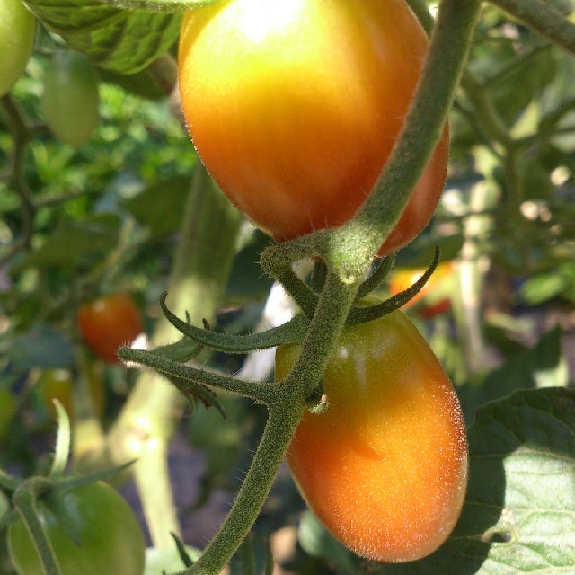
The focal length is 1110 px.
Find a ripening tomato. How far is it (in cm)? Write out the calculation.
Position in the image: (382, 443)
Endpoints: (371, 322), (394, 561)
Apparent size = √((394 − 371)² + (561 − 322)²) = 240 px
Actual size ≈ 4.5 cm
Distance = focal length × actual size / apparent size = 1110 × 4.5 / 240 = 20.8 cm
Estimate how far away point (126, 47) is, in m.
0.23
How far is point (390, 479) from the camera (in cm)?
20.7
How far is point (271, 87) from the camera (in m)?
0.19
